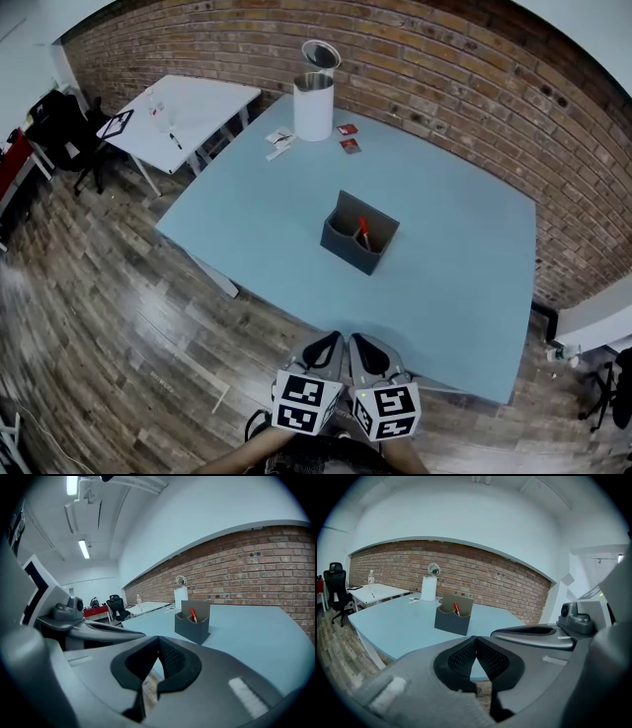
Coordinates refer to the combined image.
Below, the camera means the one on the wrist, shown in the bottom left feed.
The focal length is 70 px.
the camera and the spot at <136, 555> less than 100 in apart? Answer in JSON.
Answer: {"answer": true}
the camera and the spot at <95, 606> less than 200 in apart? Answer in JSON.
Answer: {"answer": true}
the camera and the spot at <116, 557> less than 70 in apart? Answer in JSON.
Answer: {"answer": false}
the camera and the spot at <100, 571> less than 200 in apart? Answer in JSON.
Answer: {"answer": true}
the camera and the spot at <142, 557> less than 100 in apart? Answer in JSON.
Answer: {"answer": true}
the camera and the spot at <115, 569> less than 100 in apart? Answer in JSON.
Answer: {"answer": false}
